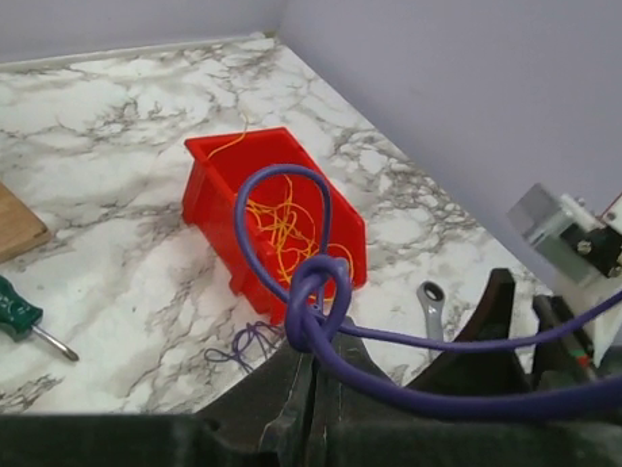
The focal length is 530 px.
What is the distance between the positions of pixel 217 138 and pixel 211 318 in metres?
0.17

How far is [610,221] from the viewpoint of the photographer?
208 millimetres

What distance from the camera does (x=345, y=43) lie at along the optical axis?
0.82 m

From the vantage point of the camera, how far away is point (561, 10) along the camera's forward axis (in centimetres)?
61.4

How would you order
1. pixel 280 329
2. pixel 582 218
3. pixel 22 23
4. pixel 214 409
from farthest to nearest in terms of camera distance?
pixel 22 23 → pixel 280 329 → pixel 582 218 → pixel 214 409

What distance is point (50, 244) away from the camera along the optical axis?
0.46 metres

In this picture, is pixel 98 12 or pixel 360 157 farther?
pixel 360 157

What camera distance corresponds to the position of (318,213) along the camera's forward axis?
54.6 cm

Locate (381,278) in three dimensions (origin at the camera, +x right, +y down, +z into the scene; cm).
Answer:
(8.0, 5.0, 58.9)

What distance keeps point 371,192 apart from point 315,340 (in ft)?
1.91

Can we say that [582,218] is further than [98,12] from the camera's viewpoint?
No

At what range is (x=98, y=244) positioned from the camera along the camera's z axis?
18.80 inches

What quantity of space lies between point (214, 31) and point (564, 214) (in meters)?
0.68

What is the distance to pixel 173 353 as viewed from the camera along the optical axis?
43.4cm

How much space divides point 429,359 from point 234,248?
22.9cm

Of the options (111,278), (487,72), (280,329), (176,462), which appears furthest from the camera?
(487,72)

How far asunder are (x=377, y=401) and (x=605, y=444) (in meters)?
0.05

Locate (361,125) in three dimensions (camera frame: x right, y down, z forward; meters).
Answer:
(0.076, -0.159, 0.788)

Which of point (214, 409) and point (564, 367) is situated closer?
point (214, 409)

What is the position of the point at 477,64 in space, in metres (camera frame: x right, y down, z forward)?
(0.221, -0.223, 0.697)

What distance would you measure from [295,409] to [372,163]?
671mm

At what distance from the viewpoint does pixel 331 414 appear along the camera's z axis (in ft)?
0.25

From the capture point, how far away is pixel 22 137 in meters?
0.53
